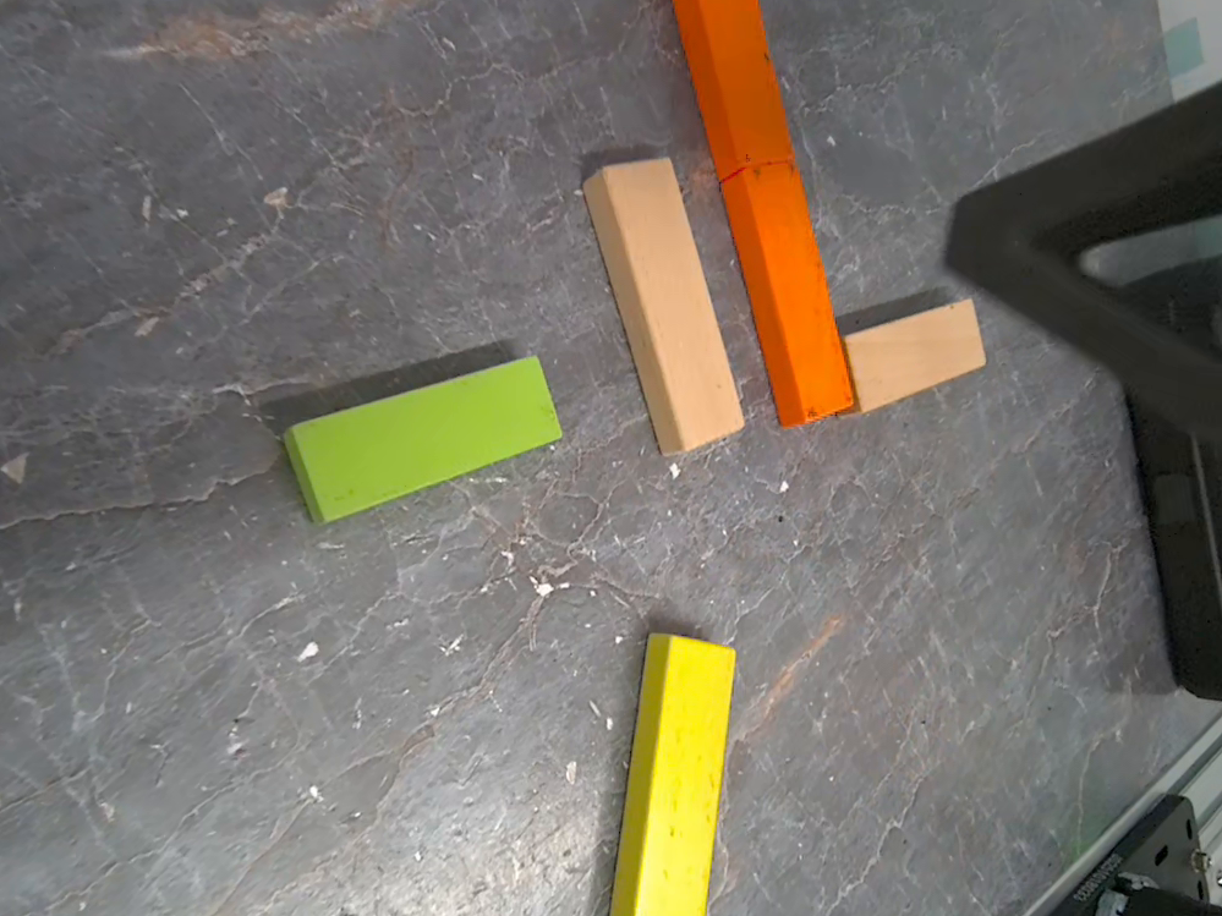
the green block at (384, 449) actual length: 8cm
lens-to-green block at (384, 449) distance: 22cm
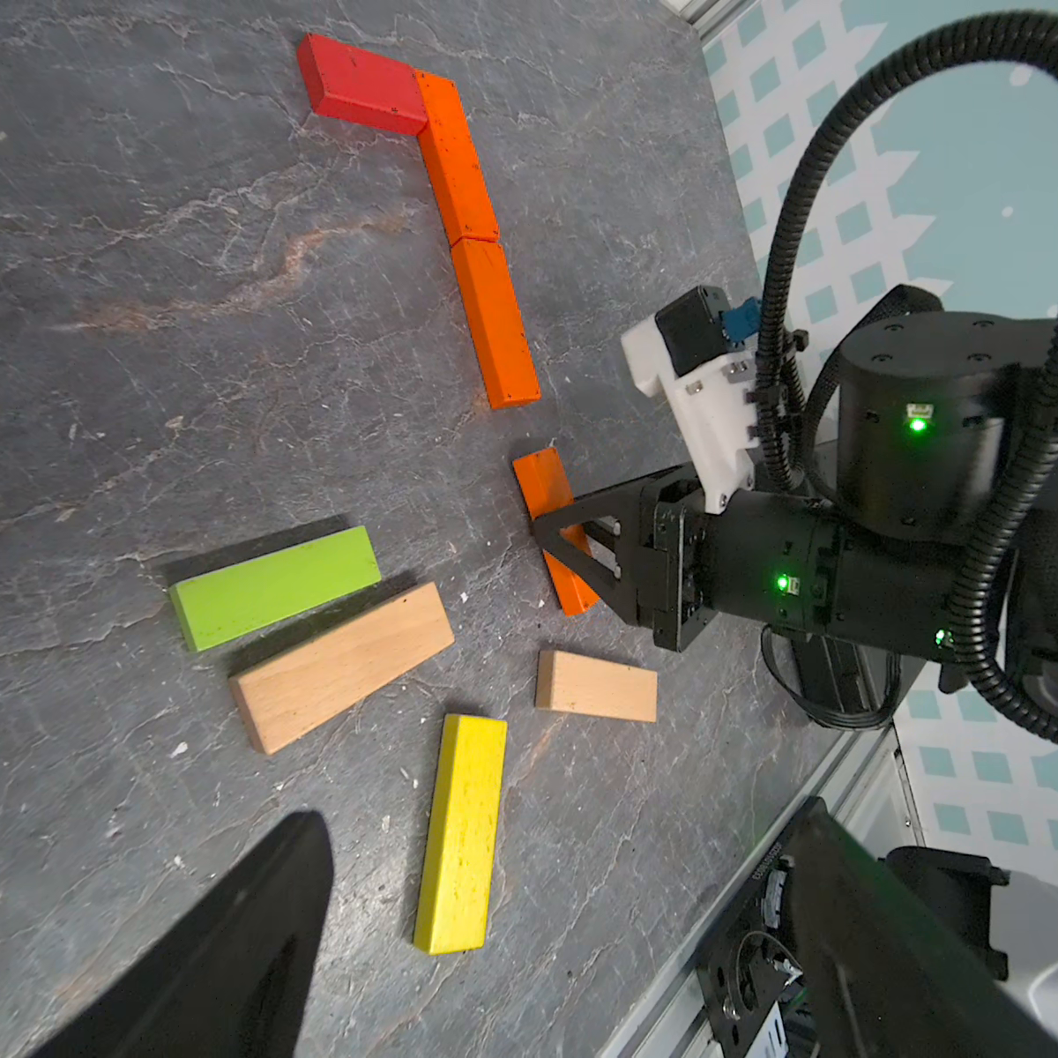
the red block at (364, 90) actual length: 6cm
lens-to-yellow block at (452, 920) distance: 25cm
